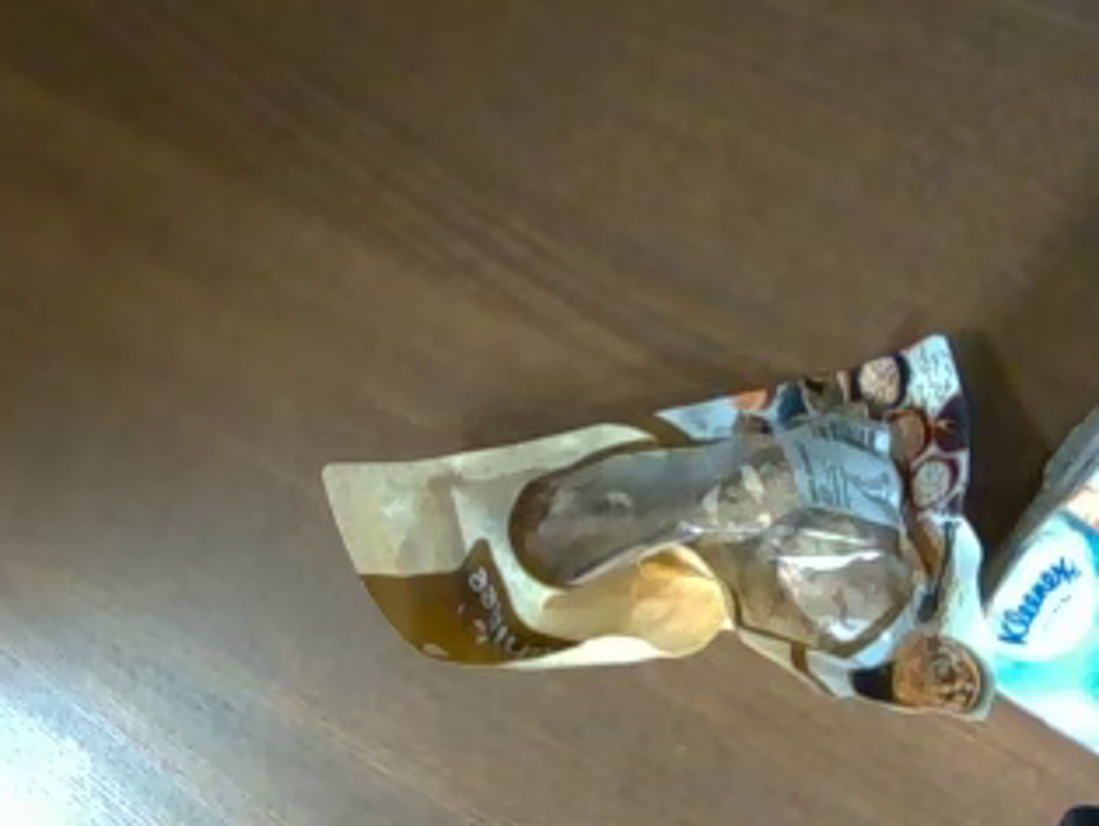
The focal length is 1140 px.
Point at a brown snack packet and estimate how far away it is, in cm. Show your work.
Position in the image: (582, 547)
Edge pixels: (413, 643), (964, 524)
Size in the image = sqrt((964 - 413)**2 + (643 - 524)**2) = 564 px
Physical size ~ 17.8 cm
Distance = focal length * physical size / size in the image = 1140 * 17.8 / 564 = 36.0 cm
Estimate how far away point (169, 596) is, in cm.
46.2
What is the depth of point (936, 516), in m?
0.362
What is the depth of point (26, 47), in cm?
52.0
